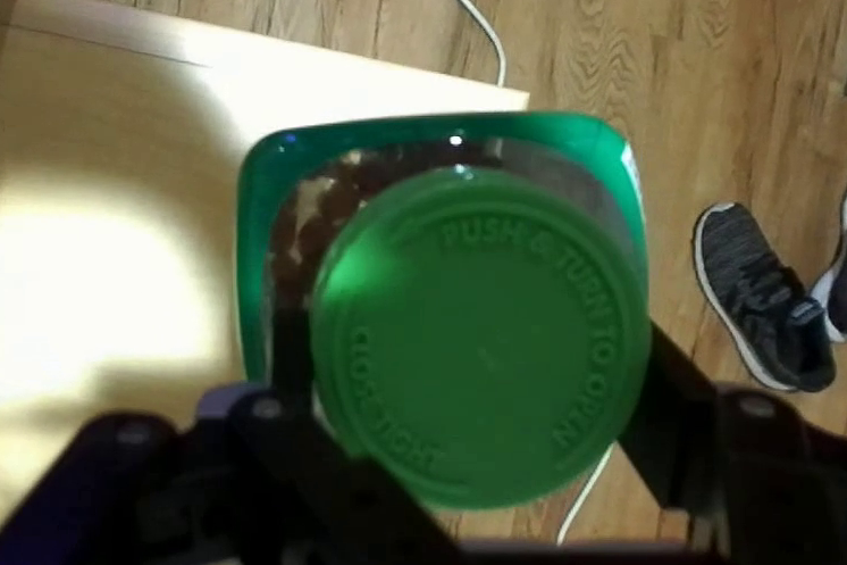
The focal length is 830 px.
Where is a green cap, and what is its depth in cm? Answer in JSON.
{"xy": [479, 310], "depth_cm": 13.9}
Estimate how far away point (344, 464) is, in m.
0.101
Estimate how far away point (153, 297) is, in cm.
42.8
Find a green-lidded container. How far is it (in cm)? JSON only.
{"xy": [444, 229], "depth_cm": 13.7}
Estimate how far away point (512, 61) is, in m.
1.283
